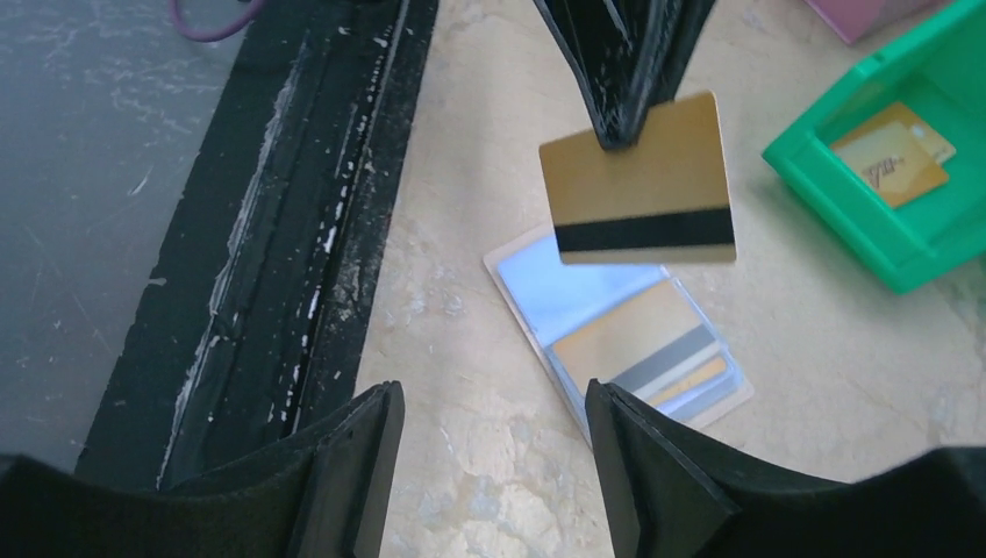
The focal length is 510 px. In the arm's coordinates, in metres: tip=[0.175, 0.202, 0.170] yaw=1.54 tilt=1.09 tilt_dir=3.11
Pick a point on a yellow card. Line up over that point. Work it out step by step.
Yellow card: pixel (885, 156)
Spot straight below the gripper: (497, 441)
Error right in the image ≈ 0.275 m
Error up in the image ≈ 0.188 m
Image right, in the arm's axes = (cos(yaw), sin(yaw)) = (cos(1.54), sin(1.54)) = (0.031, 1.000)
Image up, in the arm's axes = (-sin(yaw), cos(yaw)) = (-1.000, 0.031)
Move = error right × image right + error up × image up = 0.275 × (0.031, 1.000) + 0.188 × (-1.000, 0.031) = (-0.179, 0.281) m
New position = tip + move = (0.175, 0.202) + (-0.179, 0.281) = (-0.004, 0.483) m
Distance to move = √((-0.179)² + 0.281²) = 0.333 m
Already lined up (within 0.02 m)? 0.333 ≥ 0.02, so no
